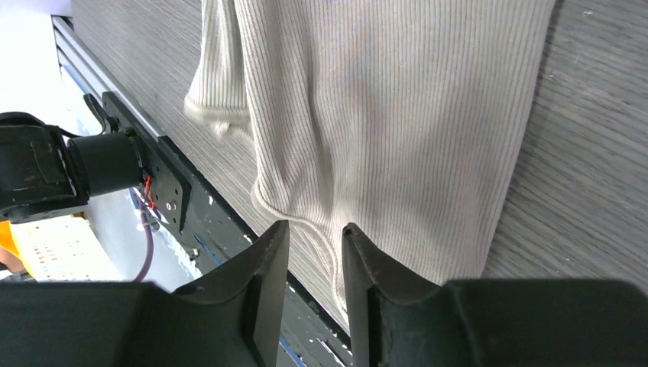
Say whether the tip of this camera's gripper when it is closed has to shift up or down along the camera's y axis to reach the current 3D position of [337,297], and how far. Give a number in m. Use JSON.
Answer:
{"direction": "down", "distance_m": 0.053}

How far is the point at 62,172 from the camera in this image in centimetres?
29.7

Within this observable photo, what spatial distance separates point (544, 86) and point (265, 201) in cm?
14.1

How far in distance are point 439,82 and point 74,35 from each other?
53.9 centimetres

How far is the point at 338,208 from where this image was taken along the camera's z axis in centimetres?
18.7

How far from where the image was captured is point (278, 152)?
17.9cm

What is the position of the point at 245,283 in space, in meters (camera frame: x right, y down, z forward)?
(-0.018, 0.023, 0.078)

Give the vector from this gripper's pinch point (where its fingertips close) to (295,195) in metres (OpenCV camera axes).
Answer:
(-0.011, -0.014, 0.040)

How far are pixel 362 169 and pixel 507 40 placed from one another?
0.264 feet

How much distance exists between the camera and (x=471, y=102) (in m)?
0.127

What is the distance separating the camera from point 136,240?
483mm

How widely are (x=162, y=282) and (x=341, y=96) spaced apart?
0.414 metres

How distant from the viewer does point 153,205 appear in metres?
0.380

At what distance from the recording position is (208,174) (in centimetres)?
29.3

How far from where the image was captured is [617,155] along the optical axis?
4.12 inches

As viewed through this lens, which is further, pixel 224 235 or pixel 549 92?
pixel 224 235

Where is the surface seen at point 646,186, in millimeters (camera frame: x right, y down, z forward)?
(102, 0, 102)

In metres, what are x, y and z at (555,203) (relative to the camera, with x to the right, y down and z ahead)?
(0.086, 0.006, 0.120)

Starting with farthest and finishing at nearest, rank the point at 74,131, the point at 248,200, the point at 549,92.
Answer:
the point at 74,131 > the point at 248,200 > the point at 549,92

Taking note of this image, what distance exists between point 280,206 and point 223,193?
10.8cm

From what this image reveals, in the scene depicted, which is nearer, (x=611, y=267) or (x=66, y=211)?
(x=611, y=267)

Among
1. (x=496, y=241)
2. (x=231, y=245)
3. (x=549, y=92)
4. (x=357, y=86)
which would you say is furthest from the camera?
(x=231, y=245)

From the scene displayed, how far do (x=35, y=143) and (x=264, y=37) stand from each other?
10.09 inches

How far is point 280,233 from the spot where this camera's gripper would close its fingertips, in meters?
0.029

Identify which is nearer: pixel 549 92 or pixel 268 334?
pixel 268 334

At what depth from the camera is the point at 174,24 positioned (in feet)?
0.872

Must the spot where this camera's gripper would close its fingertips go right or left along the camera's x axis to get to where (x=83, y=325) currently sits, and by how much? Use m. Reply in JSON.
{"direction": "left", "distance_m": 0.020}
